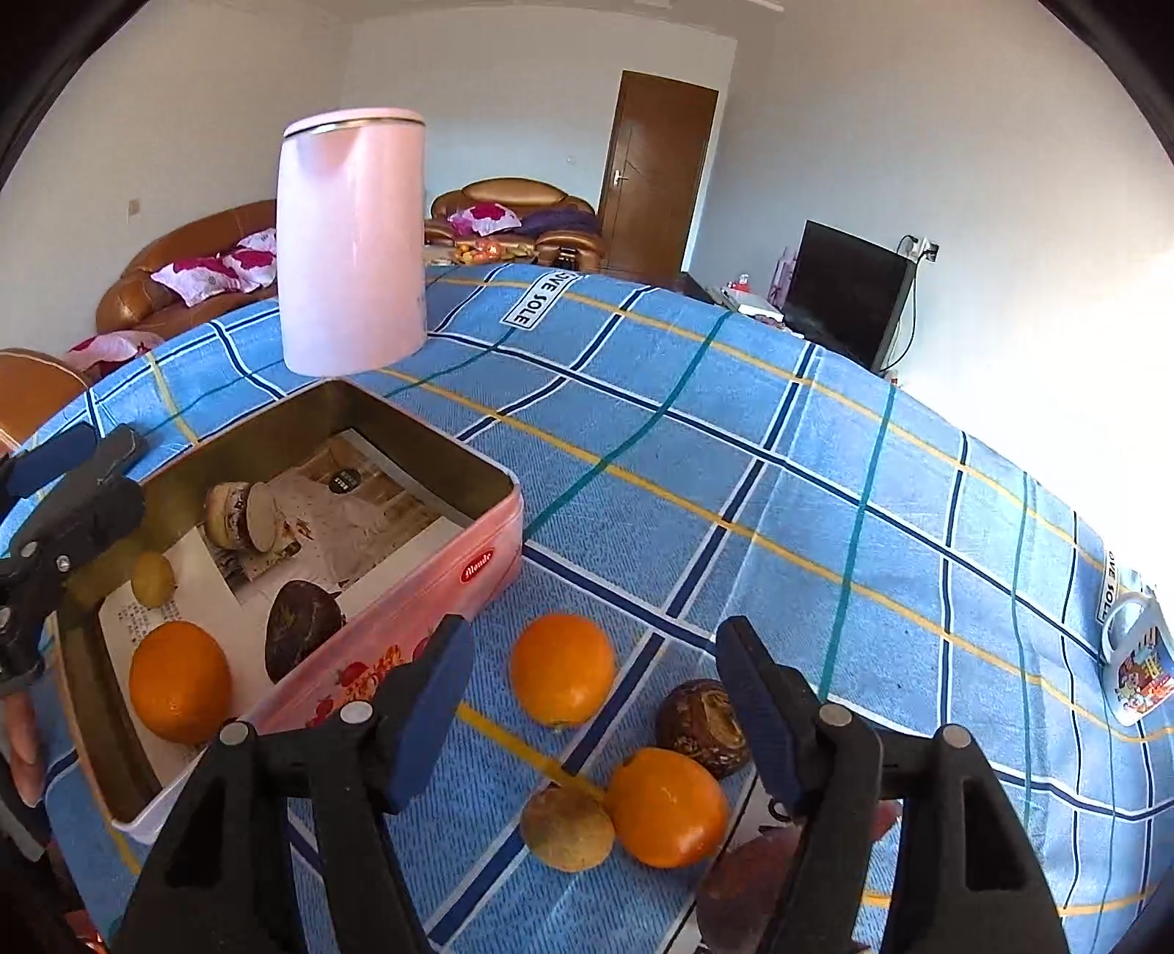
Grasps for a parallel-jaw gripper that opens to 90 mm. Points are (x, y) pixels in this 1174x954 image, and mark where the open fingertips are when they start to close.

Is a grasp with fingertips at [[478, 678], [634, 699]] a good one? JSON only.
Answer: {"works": true}

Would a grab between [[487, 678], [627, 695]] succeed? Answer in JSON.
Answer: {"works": true}

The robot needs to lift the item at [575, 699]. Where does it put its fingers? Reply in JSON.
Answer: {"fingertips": [[480, 665], [635, 695]]}

